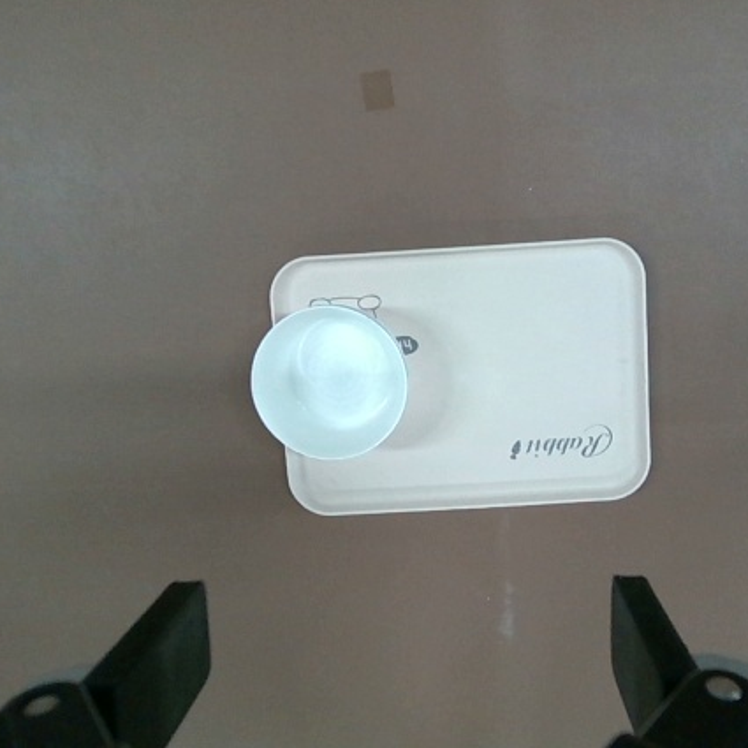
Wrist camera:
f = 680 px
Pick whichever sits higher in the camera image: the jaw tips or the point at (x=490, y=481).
the point at (x=490, y=481)
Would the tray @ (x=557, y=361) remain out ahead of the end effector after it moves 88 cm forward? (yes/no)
no
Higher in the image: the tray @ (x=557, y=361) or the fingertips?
the tray @ (x=557, y=361)
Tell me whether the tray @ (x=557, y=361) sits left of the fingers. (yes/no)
no
